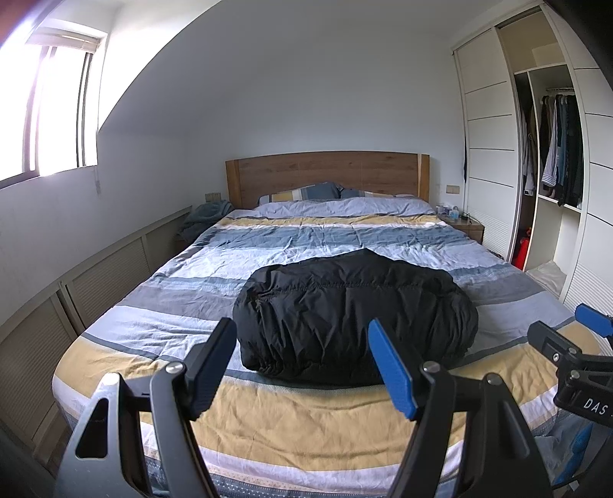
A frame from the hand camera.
Judging by eye, the spot at (189, 400) is 2.6 inches from the camera.
The camera sees the spot at (265, 145) at a depth of 73.8 inches.
Relative to the camera, the spot at (230, 297) sits at a depth of 28.5 inches.
The z-distance from the camera to the spot at (175, 132) is 64.4 inches.
The spot at (234, 100) has a depth from the camera of 67.0 inches.
Looking through the camera, the spot at (234, 399) is about 14.9 inches away.
Judging by eye, the spot at (425, 308) is 16.2 inches from the camera.
